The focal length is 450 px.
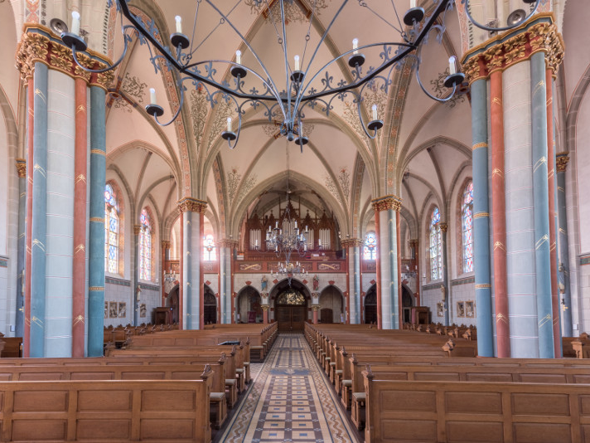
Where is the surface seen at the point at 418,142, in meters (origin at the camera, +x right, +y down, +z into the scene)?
(5.17, -3.33, 19.02)

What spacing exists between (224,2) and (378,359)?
38.2 ft

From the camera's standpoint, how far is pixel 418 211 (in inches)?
1170

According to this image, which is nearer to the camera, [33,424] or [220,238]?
[33,424]

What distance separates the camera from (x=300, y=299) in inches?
1292

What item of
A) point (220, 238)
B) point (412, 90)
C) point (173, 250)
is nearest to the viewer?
point (412, 90)

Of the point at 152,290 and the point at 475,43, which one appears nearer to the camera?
the point at 475,43

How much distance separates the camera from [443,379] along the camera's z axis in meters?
5.63

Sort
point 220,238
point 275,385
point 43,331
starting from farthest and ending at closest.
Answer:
1. point 220,238
2. point 275,385
3. point 43,331

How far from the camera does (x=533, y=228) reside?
7.21m

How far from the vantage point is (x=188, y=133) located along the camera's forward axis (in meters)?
16.5

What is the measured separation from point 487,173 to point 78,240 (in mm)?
7184

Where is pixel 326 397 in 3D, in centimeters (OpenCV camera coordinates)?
(59, 328, 839)

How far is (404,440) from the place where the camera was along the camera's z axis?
14.6 feet

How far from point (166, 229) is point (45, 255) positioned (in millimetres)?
23150

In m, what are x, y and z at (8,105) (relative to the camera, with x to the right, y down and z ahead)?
(-8.74, -3.53, 13.54)

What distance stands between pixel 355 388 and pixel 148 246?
78.0 ft

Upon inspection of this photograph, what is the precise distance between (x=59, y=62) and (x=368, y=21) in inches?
387

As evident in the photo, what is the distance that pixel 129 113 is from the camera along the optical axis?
17.6 m

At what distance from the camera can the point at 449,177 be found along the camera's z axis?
929 inches

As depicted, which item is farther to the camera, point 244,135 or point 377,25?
point 244,135

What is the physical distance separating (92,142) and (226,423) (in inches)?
215

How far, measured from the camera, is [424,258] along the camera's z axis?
2982 centimetres
